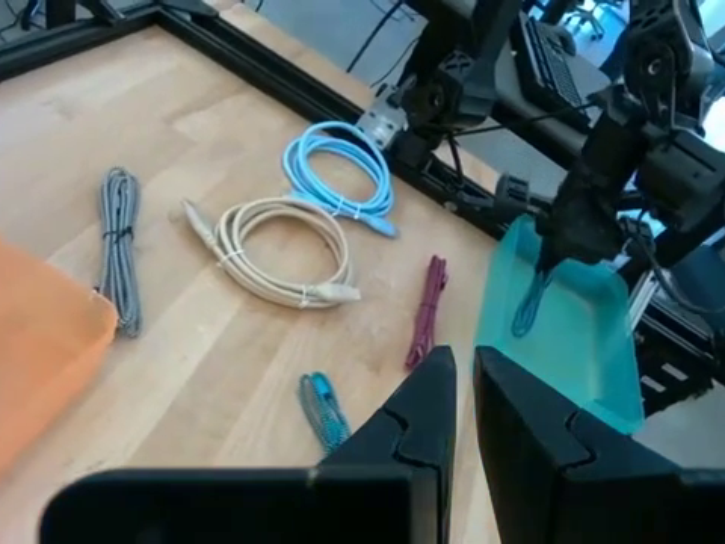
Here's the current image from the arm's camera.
Operator: Which way, and how far, should the hand shift sideways to be centered on the orange bin at column 21, row 324, in mm?
Robot: left by 285 mm
Operator: If we only count the gripper's forward direction, how far is the orange bin at column 21, row 324 from the fingertips, in mm?
Robot: 208 mm
